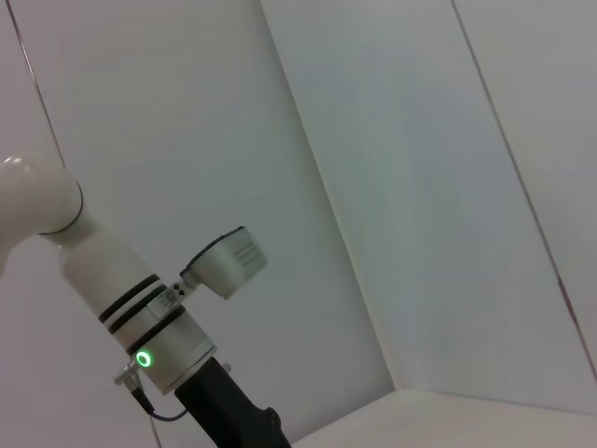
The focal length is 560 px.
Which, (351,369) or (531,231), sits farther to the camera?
(351,369)

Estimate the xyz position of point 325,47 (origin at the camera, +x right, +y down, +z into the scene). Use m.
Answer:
(0.029, -0.259, 0.823)

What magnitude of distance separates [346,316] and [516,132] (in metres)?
0.474

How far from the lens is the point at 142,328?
1.517 ft

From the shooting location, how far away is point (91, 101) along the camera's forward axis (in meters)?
0.830

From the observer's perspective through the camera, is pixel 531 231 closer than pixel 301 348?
Yes

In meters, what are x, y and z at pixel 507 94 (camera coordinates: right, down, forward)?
(0.203, -0.130, 0.568)

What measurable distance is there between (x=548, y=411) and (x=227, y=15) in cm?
72.5

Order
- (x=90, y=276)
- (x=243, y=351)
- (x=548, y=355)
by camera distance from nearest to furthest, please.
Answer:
(x=90, y=276), (x=548, y=355), (x=243, y=351)

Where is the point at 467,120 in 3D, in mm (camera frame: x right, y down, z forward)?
(180, -116, 628)

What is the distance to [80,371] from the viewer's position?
801 mm

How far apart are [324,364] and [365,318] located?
103mm

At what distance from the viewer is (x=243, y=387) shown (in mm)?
890

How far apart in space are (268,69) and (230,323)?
0.419 metres

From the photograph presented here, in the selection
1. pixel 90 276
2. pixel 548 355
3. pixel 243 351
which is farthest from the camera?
pixel 243 351

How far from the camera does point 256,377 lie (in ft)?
2.951

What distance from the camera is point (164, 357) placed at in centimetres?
46.3

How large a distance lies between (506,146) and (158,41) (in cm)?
54.9

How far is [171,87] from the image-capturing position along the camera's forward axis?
2.891ft

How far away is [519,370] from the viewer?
26.64 inches

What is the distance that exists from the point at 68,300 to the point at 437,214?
0.520m

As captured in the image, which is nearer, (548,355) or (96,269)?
(96,269)

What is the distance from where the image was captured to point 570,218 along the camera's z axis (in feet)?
1.799
